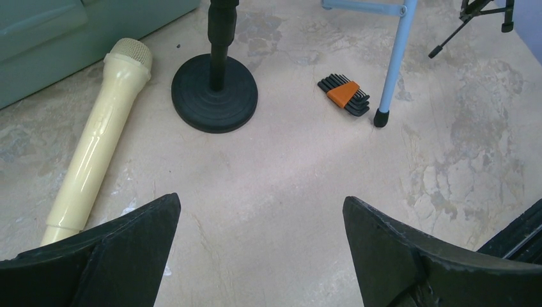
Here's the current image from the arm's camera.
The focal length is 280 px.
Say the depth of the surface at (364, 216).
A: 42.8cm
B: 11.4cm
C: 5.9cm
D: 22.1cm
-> B: 11.4cm
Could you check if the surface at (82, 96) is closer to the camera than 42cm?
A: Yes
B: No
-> A: Yes
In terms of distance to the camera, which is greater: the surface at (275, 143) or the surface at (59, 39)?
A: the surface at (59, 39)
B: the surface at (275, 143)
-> B: the surface at (275, 143)
